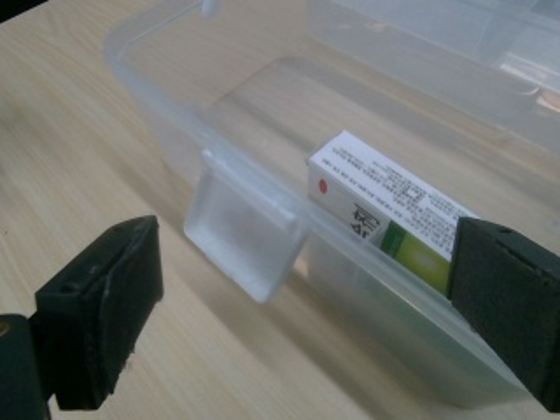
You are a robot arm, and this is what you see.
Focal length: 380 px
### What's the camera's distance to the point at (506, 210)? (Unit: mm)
Maybe 274 millimeters.

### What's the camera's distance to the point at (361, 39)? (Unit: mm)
Looks like 350 millimeters.

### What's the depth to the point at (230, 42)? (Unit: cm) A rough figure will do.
33 centimeters, roughly.

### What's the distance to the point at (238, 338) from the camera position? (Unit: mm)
Roughly 239 millimeters.

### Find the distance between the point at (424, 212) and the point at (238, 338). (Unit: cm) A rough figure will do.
Straight line: 14 centimeters.

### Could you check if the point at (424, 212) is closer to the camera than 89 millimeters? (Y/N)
N

